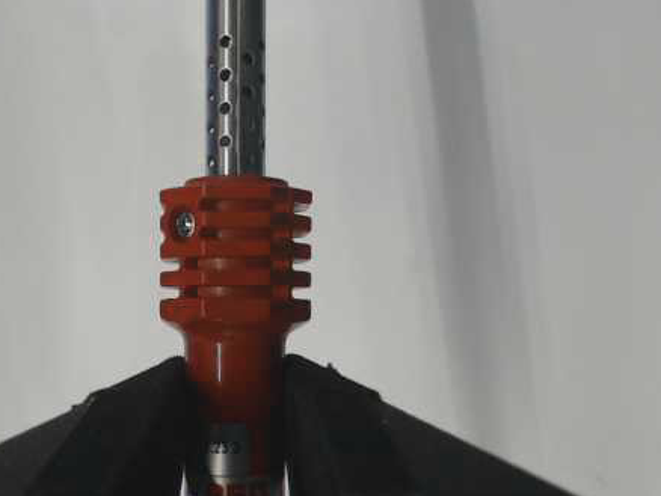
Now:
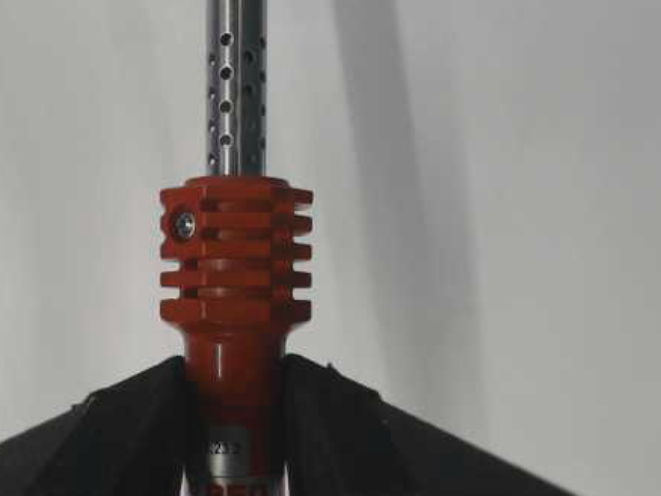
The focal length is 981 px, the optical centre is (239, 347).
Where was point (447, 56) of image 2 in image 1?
[403, 40]
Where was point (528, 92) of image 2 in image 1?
[474, 71]
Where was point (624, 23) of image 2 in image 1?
[553, 10]
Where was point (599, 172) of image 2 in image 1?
[540, 140]
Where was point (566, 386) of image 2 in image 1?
[521, 335]
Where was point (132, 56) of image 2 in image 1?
[132, 43]
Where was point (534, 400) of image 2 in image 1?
[493, 347]
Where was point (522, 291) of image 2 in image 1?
[477, 248]
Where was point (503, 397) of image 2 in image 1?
[464, 345]
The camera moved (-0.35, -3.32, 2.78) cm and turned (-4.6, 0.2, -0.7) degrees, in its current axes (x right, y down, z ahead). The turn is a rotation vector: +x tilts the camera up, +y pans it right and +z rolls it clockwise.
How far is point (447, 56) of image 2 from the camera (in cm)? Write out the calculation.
Match in image 1: (403, 40)
Lens distortion: small
With the camera's turn undone = (403, 40) rotated by (4.6, -0.2, 0.7) degrees = (409, -47)
Parallax in y = -47 - 56 = -103 px
Pixels from centre = -47 - 347 = -394 px
Depth = (focal length * move down - pixels from centre * move ahead) / parallax = (981 * (-3.32) - (-394) * 2.78) / (-103) = (-3256.92 - (-1095.32)) / (-103) = -2161.6 / (-103) = 21.0 cm
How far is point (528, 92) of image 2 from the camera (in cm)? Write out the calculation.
Match in image 1: (474, 71)
Lens distortion: small
With the camera's turn undone = (474, 71) rotated by (4.6, -0.2, 0.7) degrees = (480, -13)
Parallax in y = -13 - 92 = -105 px
Pixels from centre = -13 - 347 = -360 px
Depth = (focal length * move down - pixels from centre * move ahead) / parallax = (981 * (-3.32) - (-360) * 2.78) / (-105) = (-3256.92 - (-1000.8)) / (-105) = -2256.12 / (-105) = 21.5 cm
